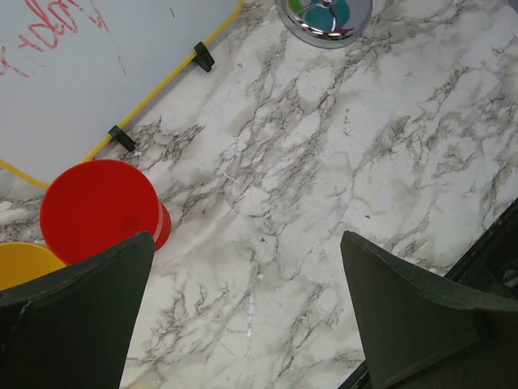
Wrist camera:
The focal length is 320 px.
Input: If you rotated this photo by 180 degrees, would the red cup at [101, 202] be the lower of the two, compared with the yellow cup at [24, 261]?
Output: Yes
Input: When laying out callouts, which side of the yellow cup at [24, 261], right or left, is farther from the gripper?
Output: Left
